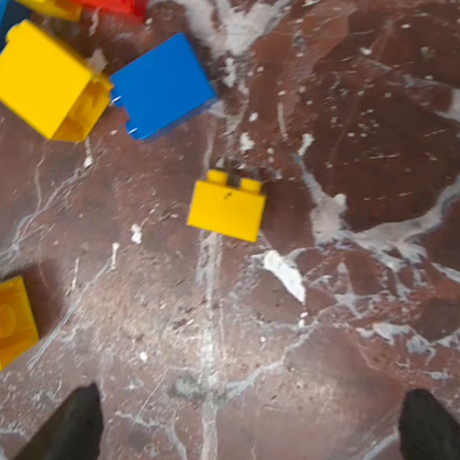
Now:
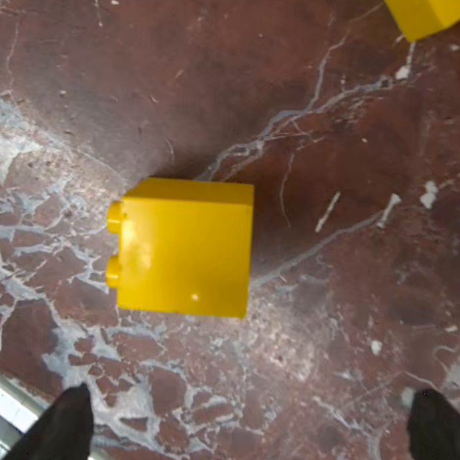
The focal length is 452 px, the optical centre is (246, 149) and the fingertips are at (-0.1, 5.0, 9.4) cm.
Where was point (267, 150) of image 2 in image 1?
[22, 248]
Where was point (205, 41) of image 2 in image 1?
out of view
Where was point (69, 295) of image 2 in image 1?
out of view
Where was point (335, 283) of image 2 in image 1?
[98, 321]
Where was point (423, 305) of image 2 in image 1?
[164, 312]
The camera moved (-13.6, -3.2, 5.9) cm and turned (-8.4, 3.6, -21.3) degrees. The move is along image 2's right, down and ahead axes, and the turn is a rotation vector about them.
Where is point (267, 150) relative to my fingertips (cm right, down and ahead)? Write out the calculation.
Match in image 1: (22, 248)
Lens distortion: small
Without the rotation = (22, 248) rotated by (8.4, -3.6, 21.3) degrees = (-21, 89)
Disparity in x = -21 - 267 = -288 px
Pixels from centre = -21 - 246 = -267 px
Depth = (focal length · move right - pixels from centre · move ahead) / disparity = (452 · (-13.6) - (-267) · 5.9) / (-288) = (-6147.2 - (-1575.3)) / (-288) = -4571.9 / (-288) = 15.9 cm
Right of the camera = (x - centre x) · depth / focal length = (267 - 246) · 15.9 / 452 = 0.7 cm
Down from the camera = (y - centre y) · depth / focal length = (150 - 149) · 15.9 / 452 = 0.0 cm
From the fingertips = (right, down, depth) - fingertips = (0.7, 0.0, 15.9) - (-0.1, 5.0, 9.4) = (0.8, -5.0, 6.5) cm
Between the fingers? no
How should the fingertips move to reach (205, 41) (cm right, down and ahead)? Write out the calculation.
Match in image 1: out of view, so can't triangulate
Depth ≈ 15.5 cm
Right of the camera ≈ -1.4 cm
Down from the camera ≈ -3.4 cm
From the fingertips = (right, down, depth) - fingertips = (-1.4, -3.4, 15.5) - (-0.1, 5.0, 9.4) = (-1.3, -8.4, 6.1) cm
Between the fingers? no
